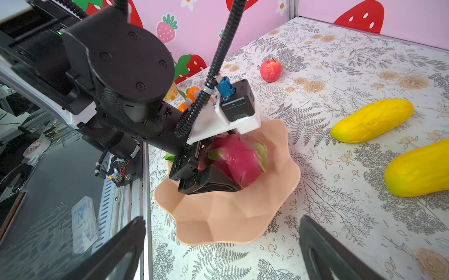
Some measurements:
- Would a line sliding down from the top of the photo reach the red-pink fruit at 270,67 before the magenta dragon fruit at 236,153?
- yes
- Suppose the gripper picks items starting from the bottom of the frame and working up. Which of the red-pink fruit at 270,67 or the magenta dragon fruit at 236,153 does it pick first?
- the magenta dragon fruit
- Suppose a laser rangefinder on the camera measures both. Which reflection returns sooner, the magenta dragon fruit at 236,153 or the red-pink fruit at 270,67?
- the magenta dragon fruit
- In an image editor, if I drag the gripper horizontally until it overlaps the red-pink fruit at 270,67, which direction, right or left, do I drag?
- right
